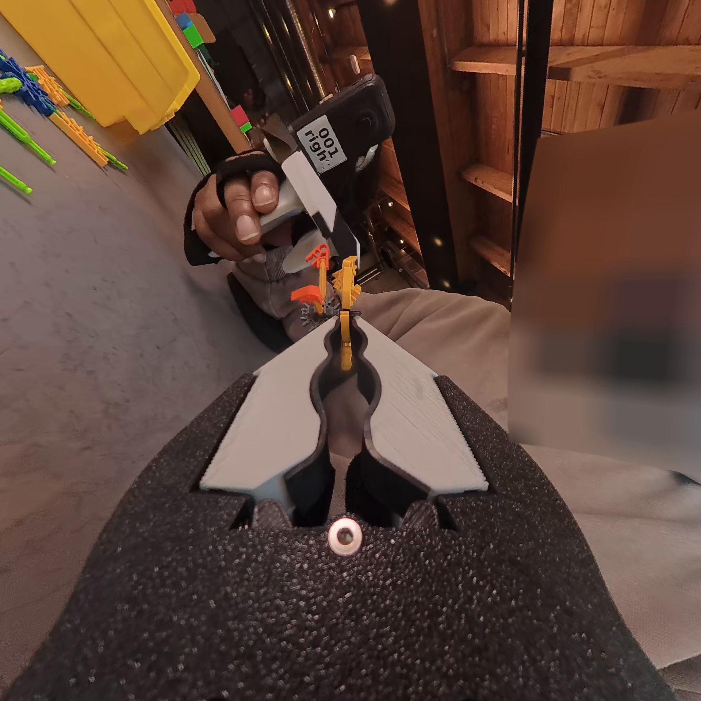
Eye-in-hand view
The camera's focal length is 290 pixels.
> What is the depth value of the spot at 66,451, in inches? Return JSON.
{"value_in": 4.4}
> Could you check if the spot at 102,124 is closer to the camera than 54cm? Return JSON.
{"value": true}
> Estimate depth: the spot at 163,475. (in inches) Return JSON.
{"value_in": 2.6}
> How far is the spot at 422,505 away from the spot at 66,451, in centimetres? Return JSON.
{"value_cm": 13.2}
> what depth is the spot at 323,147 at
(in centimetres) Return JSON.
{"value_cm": 26.3}
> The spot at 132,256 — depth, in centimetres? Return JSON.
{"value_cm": 21.6}
